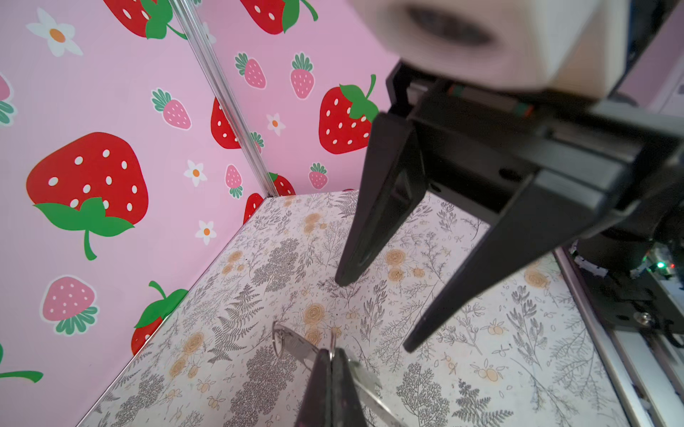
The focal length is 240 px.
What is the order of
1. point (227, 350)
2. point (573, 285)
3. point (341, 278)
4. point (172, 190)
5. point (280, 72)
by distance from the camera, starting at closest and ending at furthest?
point (341, 278) → point (573, 285) → point (227, 350) → point (172, 190) → point (280, 72)

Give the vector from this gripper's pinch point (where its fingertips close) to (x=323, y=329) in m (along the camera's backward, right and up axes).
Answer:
(-0.302, -0.014, -0.113)

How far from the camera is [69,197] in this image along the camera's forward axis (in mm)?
417

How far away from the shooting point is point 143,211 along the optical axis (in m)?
0.520

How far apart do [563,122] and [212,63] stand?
79.2cm

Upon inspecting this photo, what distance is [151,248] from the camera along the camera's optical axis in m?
0.530

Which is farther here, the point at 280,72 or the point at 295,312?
the point at 280,72

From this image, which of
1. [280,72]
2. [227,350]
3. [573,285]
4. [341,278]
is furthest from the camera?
[280,72]

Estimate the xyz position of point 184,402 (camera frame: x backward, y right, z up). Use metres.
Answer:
(-0.371, -0.229, -0.260)

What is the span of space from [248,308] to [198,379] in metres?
0.129

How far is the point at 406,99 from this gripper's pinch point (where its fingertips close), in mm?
118

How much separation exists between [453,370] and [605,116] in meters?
0.314

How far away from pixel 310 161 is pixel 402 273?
0.461 meters

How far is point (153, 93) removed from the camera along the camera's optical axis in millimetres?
542

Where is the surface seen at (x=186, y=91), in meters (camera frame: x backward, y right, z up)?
(-0.613, -0.373, 0.319)

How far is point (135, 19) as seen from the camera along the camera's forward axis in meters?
0.509

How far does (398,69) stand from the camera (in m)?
0.111

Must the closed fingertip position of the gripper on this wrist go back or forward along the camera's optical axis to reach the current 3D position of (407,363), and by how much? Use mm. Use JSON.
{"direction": "forward", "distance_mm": 228}

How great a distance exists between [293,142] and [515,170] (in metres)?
0.708

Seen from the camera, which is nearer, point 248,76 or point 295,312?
point 295,312

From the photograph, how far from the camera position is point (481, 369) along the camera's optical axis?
293 mm

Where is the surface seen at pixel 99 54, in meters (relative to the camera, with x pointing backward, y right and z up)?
(-0.458, -0.444, 0.305)

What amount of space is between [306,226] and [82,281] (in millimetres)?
441

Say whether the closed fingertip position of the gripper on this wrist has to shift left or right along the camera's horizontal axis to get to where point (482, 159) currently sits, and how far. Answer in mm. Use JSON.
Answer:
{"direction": "right", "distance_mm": 59}

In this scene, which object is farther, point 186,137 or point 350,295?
point 186,137

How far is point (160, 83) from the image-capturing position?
0.556m

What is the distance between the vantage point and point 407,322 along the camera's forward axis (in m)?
0.364
